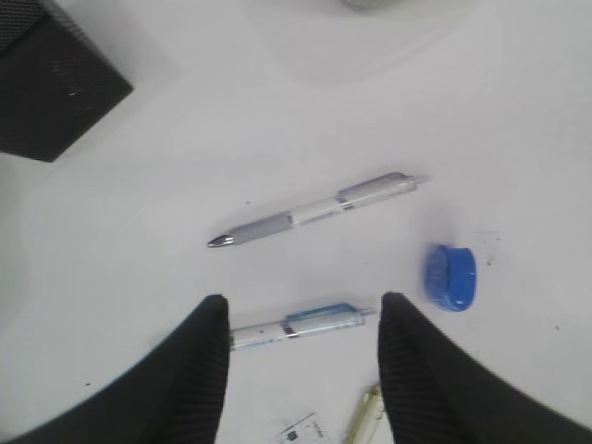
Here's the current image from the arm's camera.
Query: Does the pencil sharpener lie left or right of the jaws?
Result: Easy: right.
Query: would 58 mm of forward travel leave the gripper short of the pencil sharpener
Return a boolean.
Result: True
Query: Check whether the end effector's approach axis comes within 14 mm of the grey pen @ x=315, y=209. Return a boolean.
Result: False
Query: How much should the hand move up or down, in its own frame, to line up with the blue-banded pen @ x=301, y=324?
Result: It's 100 mm down.
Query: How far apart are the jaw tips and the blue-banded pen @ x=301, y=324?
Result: roughly 173 mm
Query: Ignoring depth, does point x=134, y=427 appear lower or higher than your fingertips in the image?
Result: In the image, point x=134, y=427 appears lower than the fingertips.
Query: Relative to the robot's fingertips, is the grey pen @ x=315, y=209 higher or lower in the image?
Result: In the image, the grey pen @ x=315, y=209 appears higher than the robot's fingertips.
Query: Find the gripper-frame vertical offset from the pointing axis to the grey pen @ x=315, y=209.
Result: Go 33 mm down.
